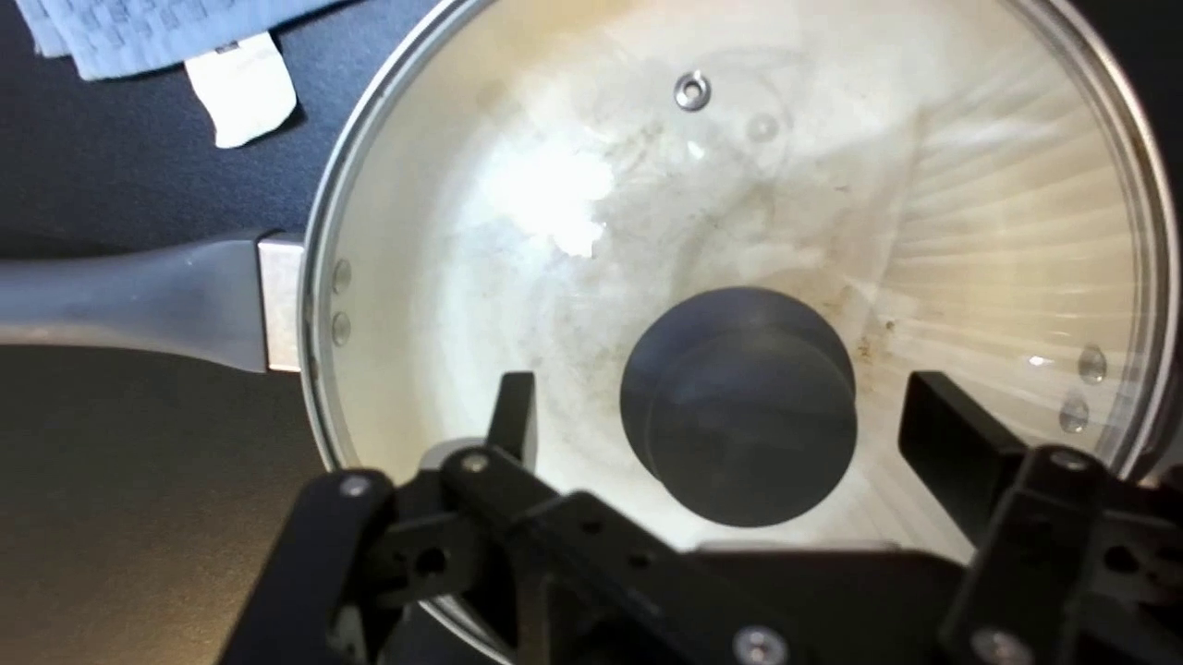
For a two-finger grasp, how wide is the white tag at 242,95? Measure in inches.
1.4 in.
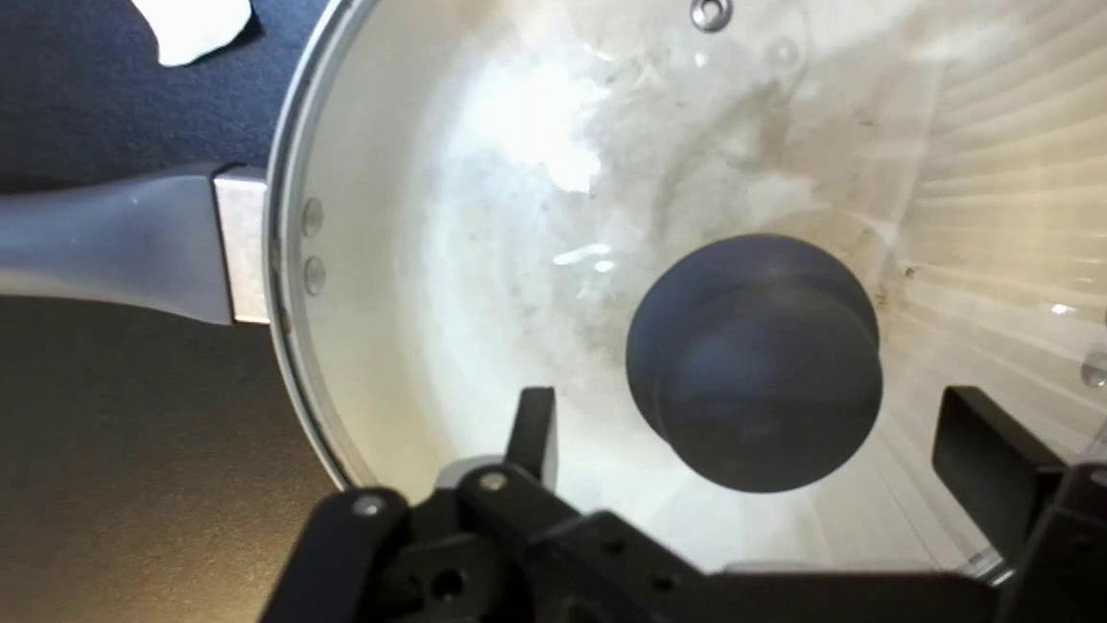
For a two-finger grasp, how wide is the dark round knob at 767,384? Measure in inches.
2.5 in.
